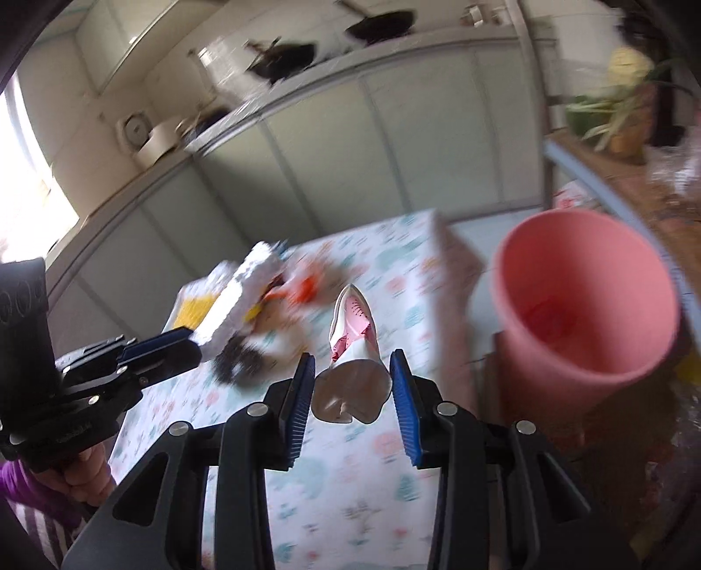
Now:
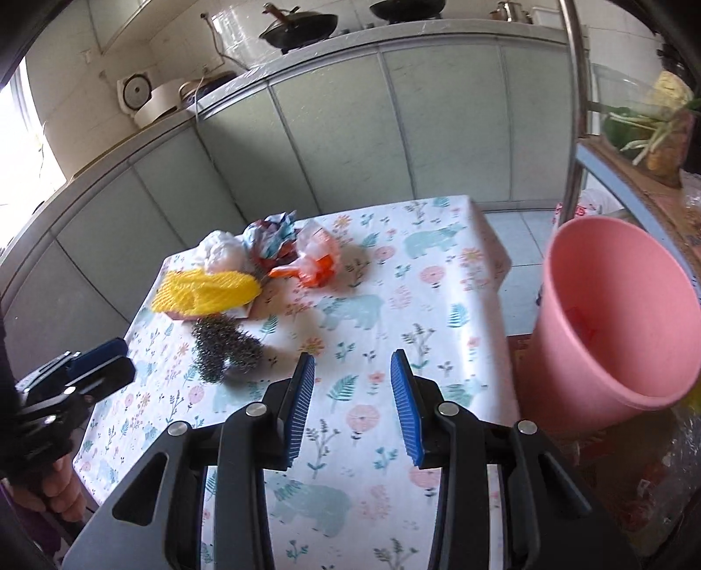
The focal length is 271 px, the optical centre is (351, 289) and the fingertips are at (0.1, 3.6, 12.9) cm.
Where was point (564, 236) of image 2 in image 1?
[516, 236]
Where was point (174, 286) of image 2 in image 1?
[191, 309]
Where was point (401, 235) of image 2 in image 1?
[374, 252]
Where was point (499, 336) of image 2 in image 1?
[448, 330]
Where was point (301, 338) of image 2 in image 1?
[293, 345]
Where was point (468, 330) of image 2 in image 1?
[421, 327]
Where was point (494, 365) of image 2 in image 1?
[442, 354]
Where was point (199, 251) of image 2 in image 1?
[210, 280]
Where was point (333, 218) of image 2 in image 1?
[319, 242]
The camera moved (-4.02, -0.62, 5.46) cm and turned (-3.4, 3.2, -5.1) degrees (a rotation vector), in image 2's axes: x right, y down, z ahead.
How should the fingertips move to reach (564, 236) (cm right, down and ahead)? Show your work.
In image 1: (516, 236)
Lens distortion: too large to triangulate
Depth ≈ 21.1 cm
Right of the camera ≈ 22.0 cm
Down from the camera ≈ -5.5 cm
Offset = (right, down, depth) - fingertips = (22.0, -5.5, 21.1) - (0.1, 3.6, 12.9) = (21.9, -9.1, 8.2) cm
Would closing now pinch that exact spot? no
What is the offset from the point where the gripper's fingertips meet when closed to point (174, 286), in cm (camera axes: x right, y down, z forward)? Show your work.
In image 1: (191, 309)
Lens distortion: too large to triangulate
Depth ≈ 20.2 cm
Right of the camera ≈ -15.7 cm
Down from the camera ≈ -0.3 cm
Offset = (right, down, depth) - fingertips = (-15.7, -0.3, 20.2) - (0.1, 3.6, 12.9) = (-15.8, -3.9, 7.3) cm
Would closing now pinch that exact spot? no
